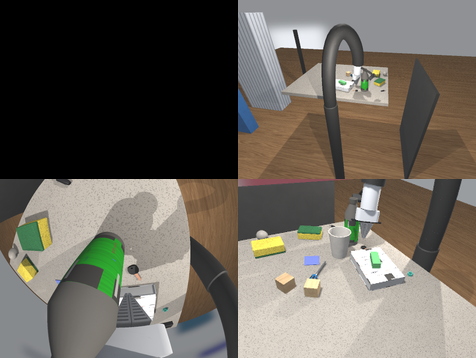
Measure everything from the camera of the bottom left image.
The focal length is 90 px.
Which one is farther, camera-wise: the bottle near (87, 300) or the ball near (15, 253)?
Answer:
The ball.
In this picture, how far from the camera is the sponge near (34, 235)? Roughly is fine.
Answer:
11 cm.
Find the distance between pixel (170, 189) and the camera. Roughly is fine.
Answer:
8 cm.
How much is the distance from the ball near (15, 253) to the bottle near (87, 300)? Roughly is fine.
Answer:
35 cm.
At what distance from the camera does the key near (134, 271) appear? Roughly is fine.
Answer:
18 cm.
Please determine how far apart the key near (134, 271) and the sponge near (34, 235) are. Roughly is fine.
Answer:
20 cm.
Between pixel (184, 279) and the nut near (165, 309), how much farther out is the latter? Roughly is fine.
Answer:
8 cm.
If I'm looking through this camera, how far away is the plug near (64, 181)? Roughly is fine.
Answer:
7 cm.
